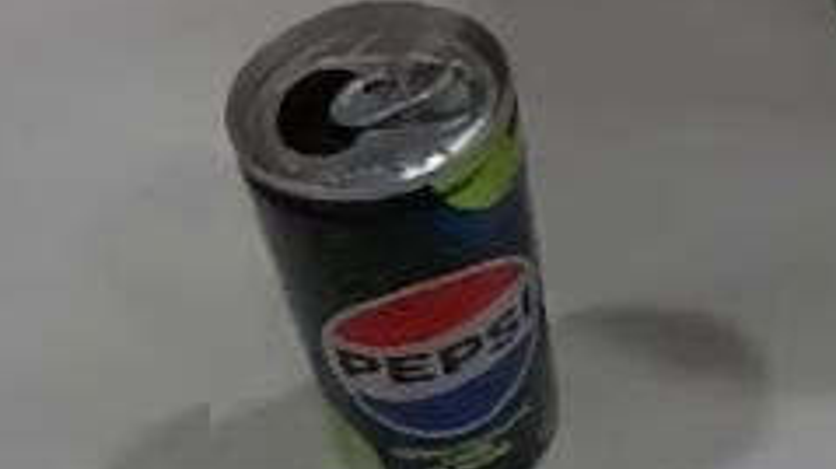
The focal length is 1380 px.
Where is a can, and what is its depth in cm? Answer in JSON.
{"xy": [390, 183], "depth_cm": 23.4}
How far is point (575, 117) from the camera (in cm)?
39.0
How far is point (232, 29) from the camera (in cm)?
42.8
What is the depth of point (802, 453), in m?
0.310
